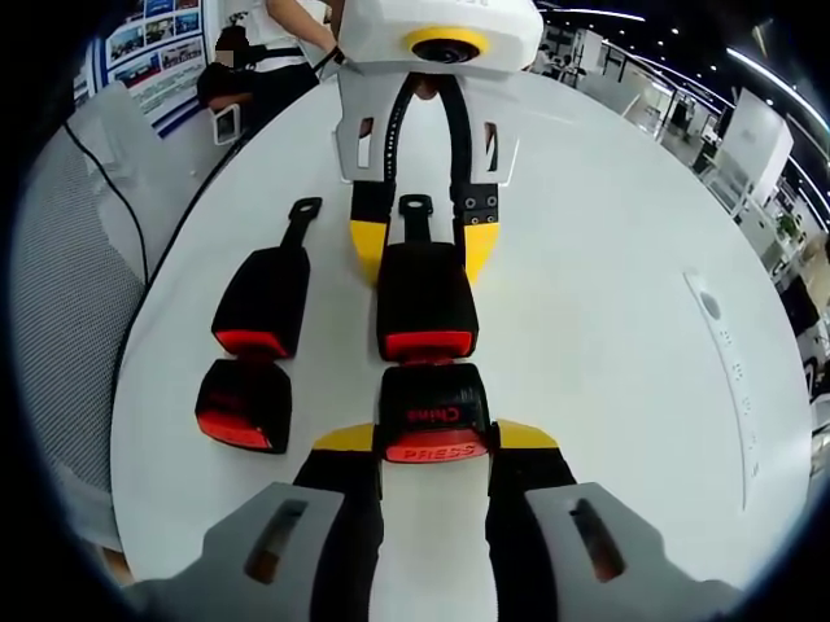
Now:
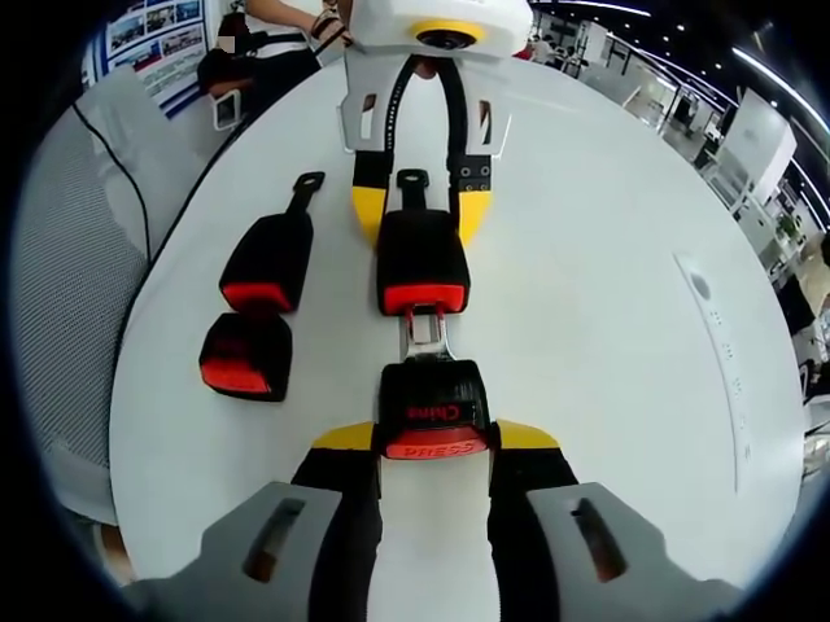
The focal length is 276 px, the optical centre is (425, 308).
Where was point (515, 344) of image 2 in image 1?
[526, 389]
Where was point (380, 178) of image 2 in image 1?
[380, 211]
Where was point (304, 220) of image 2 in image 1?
[300, 256]
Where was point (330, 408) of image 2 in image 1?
hidden
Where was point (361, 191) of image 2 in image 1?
[360, 225]
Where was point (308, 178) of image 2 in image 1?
[304, 204]
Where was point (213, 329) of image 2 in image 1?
[208, 378]
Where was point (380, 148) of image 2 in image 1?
[379, 178]
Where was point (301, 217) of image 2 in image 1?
[297, 251]
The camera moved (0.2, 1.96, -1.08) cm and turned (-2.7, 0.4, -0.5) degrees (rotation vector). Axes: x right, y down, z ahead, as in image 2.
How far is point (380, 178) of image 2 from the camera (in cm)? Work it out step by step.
Match in image 1: (380, 211)
Lens distortion: too large to triangulate
Depth by eye ≈ 15.0 cm
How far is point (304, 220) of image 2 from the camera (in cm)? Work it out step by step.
Match in image 1: (300, 256)
Lens distortion: too large to triangulate
Depth by eye ≈ 17.7 cm
